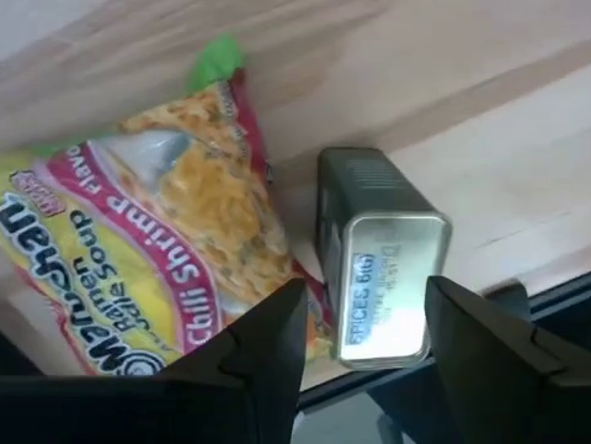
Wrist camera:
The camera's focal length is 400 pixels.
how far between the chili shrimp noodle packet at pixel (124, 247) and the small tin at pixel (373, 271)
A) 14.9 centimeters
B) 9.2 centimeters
B

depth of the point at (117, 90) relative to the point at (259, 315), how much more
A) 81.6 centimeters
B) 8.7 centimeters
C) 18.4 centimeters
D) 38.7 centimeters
B

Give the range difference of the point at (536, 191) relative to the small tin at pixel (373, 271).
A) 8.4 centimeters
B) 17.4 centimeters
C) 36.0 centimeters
A

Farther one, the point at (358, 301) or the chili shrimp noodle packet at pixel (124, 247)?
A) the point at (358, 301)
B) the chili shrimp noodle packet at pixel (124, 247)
B

